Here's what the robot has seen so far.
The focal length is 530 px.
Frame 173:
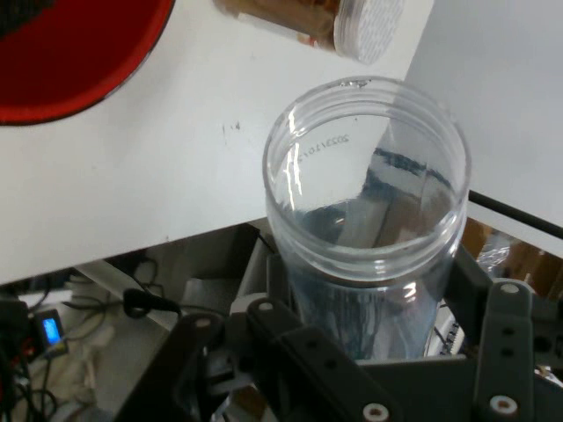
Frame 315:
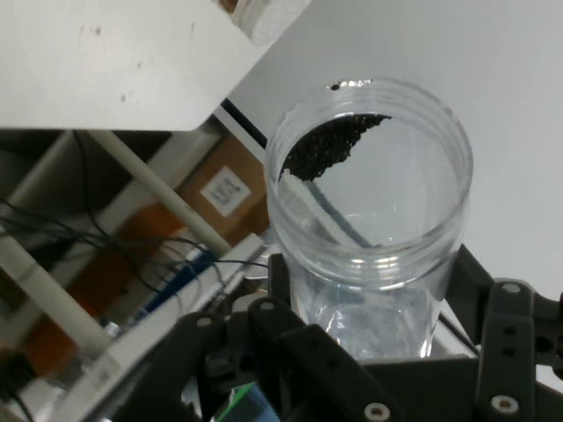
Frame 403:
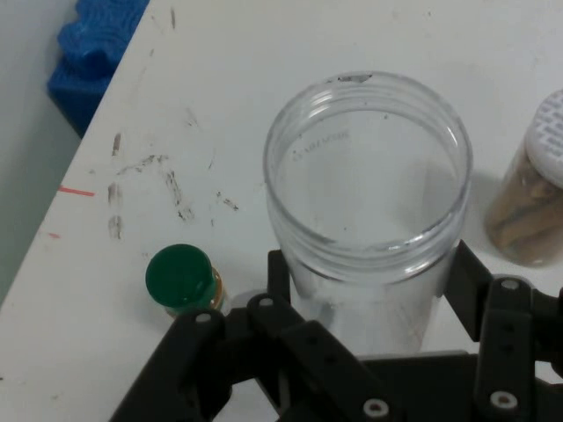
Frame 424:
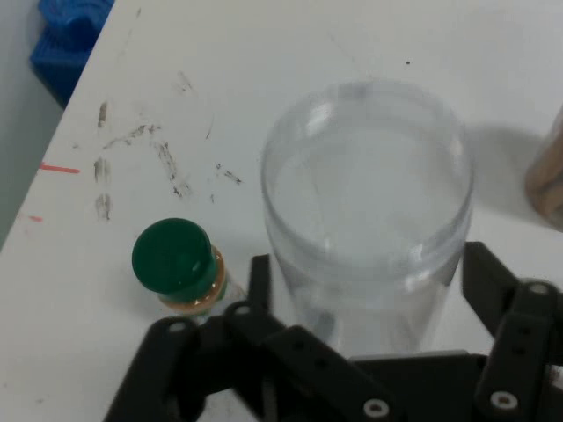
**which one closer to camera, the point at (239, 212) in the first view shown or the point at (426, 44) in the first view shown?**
The point at (239, 212) in the first view shown is closer to the camera.

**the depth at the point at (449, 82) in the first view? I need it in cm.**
Estimated at 103.0 cm.

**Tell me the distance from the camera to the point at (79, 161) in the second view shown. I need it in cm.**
The camera is 134.5 cm from the point at (79, 161) in the second view shown.

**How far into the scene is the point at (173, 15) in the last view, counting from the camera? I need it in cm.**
It's 44.9 cm away.

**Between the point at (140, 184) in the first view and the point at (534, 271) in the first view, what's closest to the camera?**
I'd say the point at (140, 184) in the first view.

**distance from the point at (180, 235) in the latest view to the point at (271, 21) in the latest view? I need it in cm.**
Somewhere around 25.3 cm.

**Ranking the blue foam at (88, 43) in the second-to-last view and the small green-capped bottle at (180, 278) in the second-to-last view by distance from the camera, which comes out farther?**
My answer is the blue foam.

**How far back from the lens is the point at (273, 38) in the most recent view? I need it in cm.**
About 42.5 cm.

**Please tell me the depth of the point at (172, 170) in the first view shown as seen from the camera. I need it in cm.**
It's roughly 42.1 cm from the lens.

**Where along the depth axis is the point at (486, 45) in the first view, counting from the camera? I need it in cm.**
Around 97.0 cm.

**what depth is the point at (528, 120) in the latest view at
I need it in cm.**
The camera is 36.4 cm from the point at (528, 120) in the latest view.

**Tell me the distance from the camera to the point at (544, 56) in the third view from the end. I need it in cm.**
Estimated at 92.8 cm.

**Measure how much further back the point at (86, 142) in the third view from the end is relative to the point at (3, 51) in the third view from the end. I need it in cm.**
I'd say 93.5 cm.

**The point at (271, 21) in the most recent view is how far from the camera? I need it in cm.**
43.3 cm or so.

